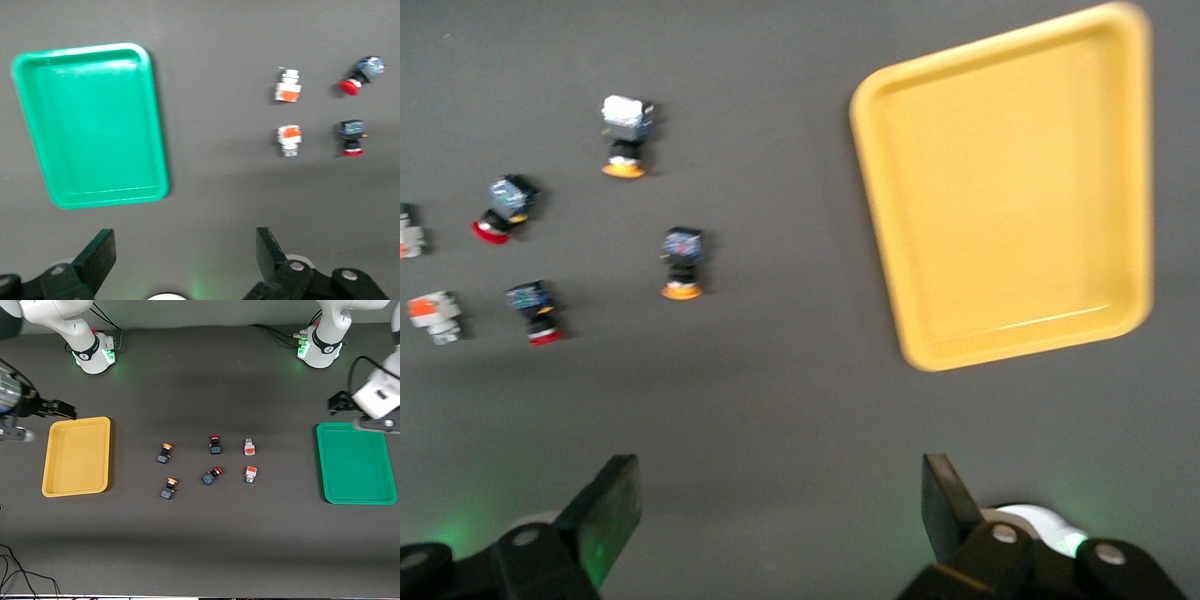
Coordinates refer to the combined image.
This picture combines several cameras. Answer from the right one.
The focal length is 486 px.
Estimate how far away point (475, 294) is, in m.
0.610
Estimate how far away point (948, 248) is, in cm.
53.7
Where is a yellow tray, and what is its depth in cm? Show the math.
Pixel: (1019, 188)
Opposite edges: (992, 38), (1061, 348)
Span in the image = √((1061 - 992)² + (348 - 38)²) = 318 px
Real span ≈ 33.5 cm
Depth = focal length × real span / span in the image = 486 × 33.5 / 318 = 51.2 cm
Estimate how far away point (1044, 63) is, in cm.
45.9
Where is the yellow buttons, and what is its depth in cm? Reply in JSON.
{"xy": [626, 135], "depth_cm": 49.6}
